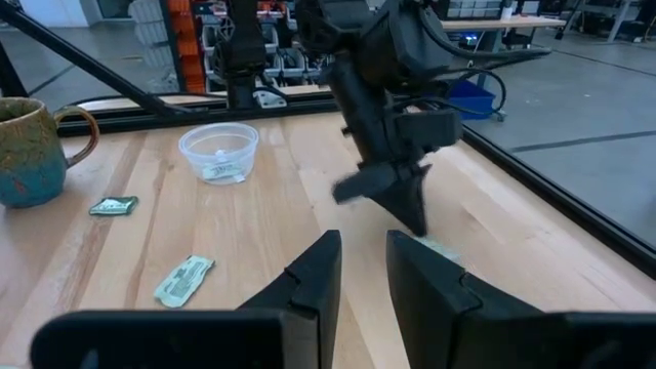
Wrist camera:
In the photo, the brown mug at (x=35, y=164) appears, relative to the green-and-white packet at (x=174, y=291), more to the left.
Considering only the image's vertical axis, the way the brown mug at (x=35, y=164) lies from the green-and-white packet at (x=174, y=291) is up.
